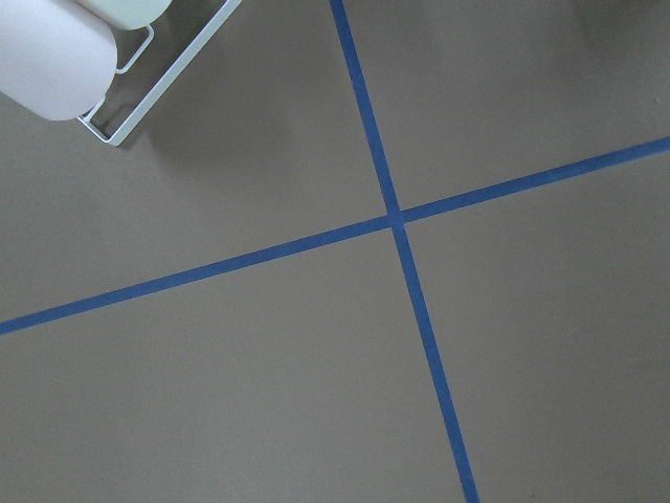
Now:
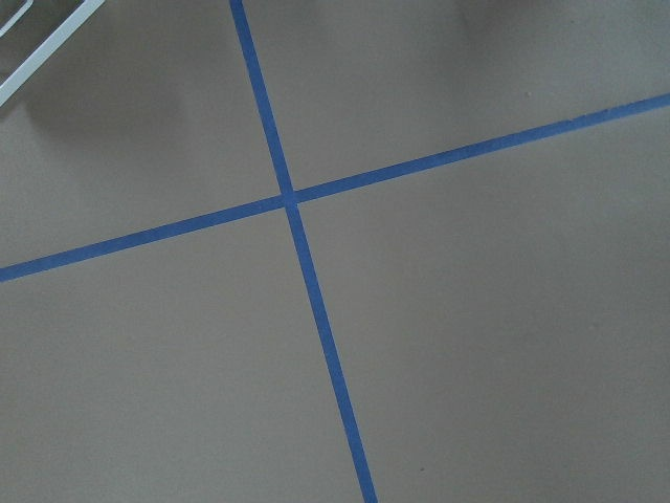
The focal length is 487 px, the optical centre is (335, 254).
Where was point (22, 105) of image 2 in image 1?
[146, 134]
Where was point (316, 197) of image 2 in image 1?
[423, 216]
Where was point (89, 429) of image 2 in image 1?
[209, 436]
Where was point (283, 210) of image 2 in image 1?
[389, 229]
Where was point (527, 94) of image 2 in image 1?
[654, 101]
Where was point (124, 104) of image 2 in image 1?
[237, 129]
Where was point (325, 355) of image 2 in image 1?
[432, 376]
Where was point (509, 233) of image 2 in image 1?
[632, 252]
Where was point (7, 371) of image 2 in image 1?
[137, 380]
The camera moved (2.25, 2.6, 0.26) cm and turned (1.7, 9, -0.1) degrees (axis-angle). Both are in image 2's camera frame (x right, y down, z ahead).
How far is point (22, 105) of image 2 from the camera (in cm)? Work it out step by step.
Same point in image 1: (146, 134)
Lens distortion: small
Without the rotation = (146, 134) rotated by (-1.7, -9, 0.1) degrees = (53, 140)
Disparity in y = 140 - 105 = 35 px
Pixels from centre = 140 - 254 = -114 px
Depth = (focal length * move down - pixels from centre * move ahead) / disparity = (487 * 2.6 - (-114) * 0.26) / 35 = (1266.2 - (-29.64)) / 35 = 1295.84 / 35 = 37.0 cm
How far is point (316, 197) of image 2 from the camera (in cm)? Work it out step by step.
Same point in image 1: (423, 216)
Lens distortion: small
Without the rotation = (423, 216) rotated by (-1.7, -9, 0.1) degrees = (346, 231)
Disparity in y = 231 - 197 = 34 px
Pixels from centre = 231 - 254 = -23 px
Depth = (focal length * move down - pixels from centre * move ahead) / disparity = (487 * 2.6 - (-23) * 0.26) / 34 = (1266.2 - (-5.98)) / 34 = 1272.18 / 34 = 37.4 cm
